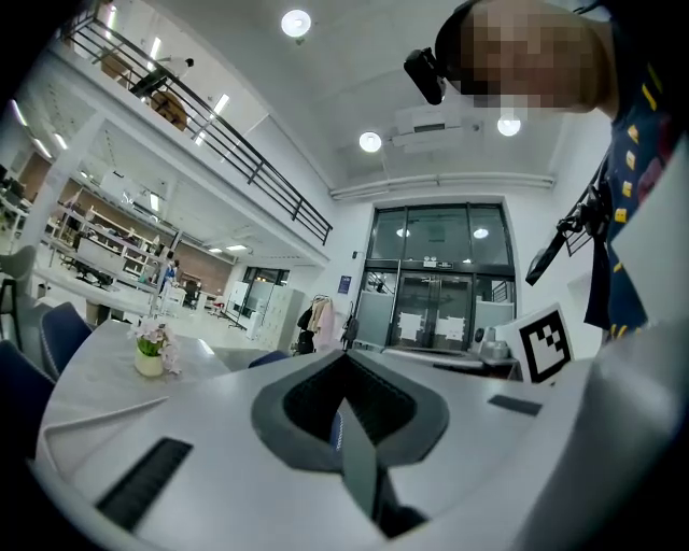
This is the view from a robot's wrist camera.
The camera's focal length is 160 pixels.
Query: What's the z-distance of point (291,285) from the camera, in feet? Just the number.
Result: 15.5
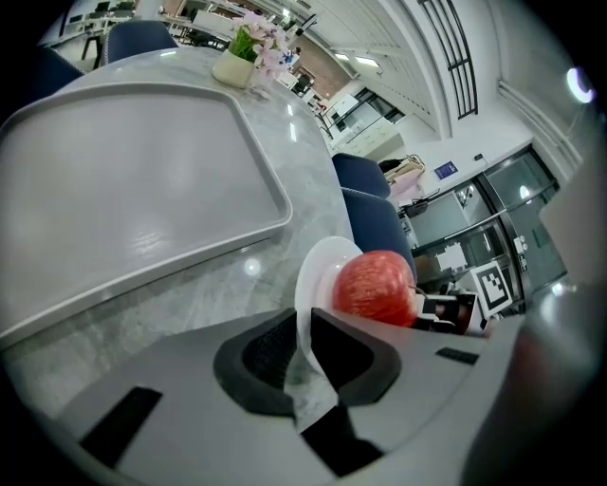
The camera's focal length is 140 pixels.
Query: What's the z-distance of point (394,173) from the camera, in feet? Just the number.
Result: 7.9
